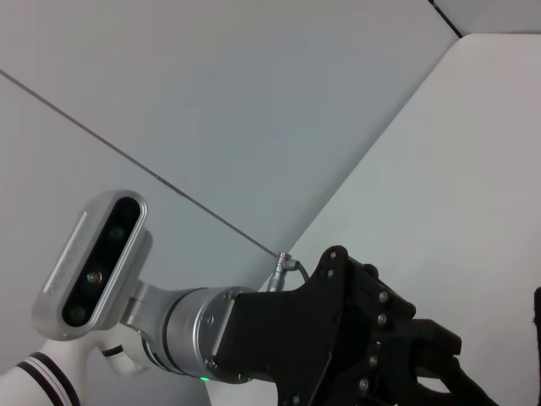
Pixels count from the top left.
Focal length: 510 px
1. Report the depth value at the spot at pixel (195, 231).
Approx. 0.707 m.
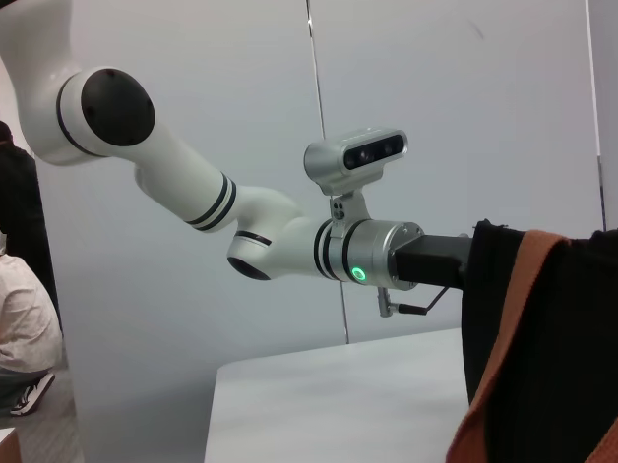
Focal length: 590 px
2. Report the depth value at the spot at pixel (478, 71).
Approx. 0.876 m.
